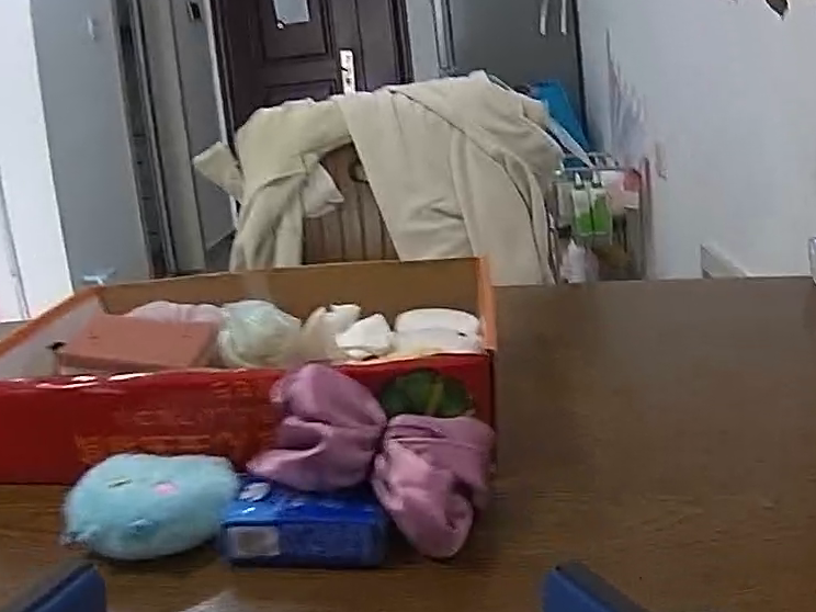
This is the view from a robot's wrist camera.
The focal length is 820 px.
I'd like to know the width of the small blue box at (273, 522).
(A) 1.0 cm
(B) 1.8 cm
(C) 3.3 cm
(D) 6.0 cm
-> C
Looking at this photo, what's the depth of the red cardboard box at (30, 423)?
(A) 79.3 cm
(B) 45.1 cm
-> B
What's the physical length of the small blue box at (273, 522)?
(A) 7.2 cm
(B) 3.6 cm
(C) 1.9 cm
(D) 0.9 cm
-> A
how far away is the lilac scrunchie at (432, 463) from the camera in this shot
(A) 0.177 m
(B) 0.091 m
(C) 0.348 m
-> C
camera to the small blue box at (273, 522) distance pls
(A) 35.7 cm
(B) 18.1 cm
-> A
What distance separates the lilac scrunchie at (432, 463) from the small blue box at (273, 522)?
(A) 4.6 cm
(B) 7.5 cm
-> B
